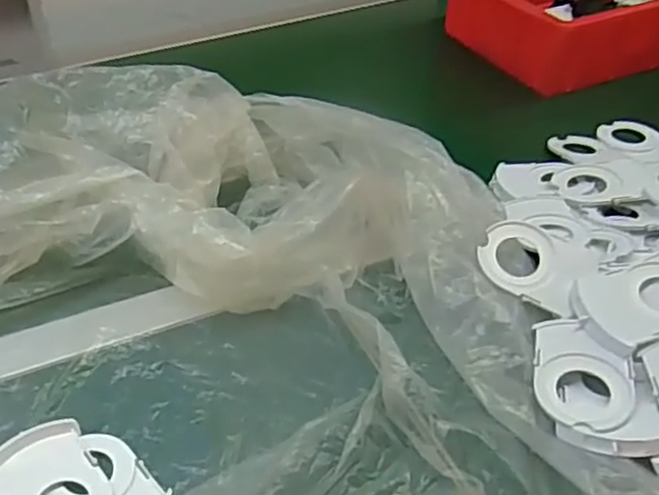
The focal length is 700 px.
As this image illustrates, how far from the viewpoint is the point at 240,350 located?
47.3cm

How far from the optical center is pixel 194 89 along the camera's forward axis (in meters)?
0.549

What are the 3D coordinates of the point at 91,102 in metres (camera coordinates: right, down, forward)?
(-0.192, -0.117, 0.543)

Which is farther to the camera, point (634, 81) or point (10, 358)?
point (634, 81)

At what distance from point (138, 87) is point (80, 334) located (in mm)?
206

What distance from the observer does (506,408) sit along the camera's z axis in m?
0.436

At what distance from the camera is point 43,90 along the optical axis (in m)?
0.536

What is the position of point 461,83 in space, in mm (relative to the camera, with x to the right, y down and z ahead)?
(168, -213, 922)

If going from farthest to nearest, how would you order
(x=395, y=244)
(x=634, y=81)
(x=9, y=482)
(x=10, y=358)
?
(x=634, y=81), (x=395, y=244), (x=10, y=358), (x=9, y=482)

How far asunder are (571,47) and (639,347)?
1.215 feet

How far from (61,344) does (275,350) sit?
0.150m

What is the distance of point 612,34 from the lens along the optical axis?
0.722m

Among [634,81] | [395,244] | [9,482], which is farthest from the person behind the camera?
[634,81]

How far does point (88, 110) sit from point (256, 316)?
0.719ft

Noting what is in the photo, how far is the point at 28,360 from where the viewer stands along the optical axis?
459 millimetres

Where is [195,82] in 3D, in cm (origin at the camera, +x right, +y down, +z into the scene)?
(-10.8, -13.2, 54.8)

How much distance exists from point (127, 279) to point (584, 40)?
49.8cm

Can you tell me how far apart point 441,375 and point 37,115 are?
0.362 m

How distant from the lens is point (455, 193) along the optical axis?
20.05 inches

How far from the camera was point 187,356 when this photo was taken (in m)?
0.466

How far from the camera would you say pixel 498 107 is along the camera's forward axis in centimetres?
89.0

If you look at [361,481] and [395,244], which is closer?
[361,481]

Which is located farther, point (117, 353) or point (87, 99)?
point (87, 99)
